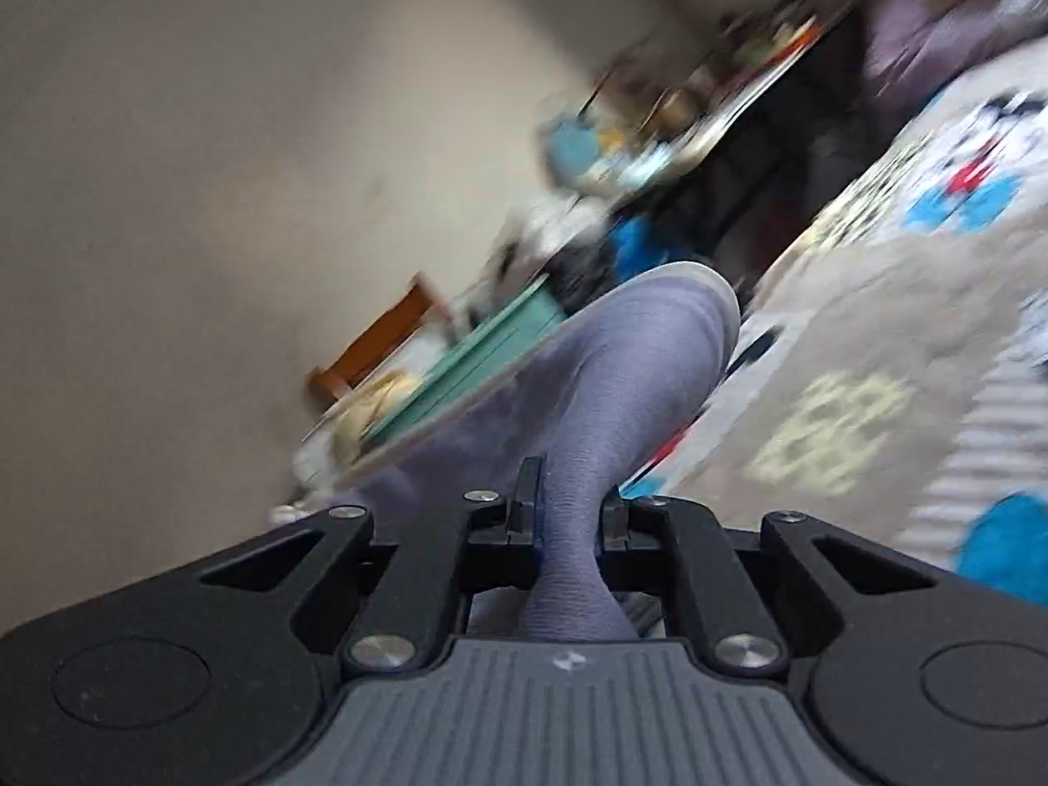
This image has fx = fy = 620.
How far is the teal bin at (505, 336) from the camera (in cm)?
128.7
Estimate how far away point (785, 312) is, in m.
0.803
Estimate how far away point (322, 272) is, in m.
1.599
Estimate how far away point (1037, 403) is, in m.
0.359
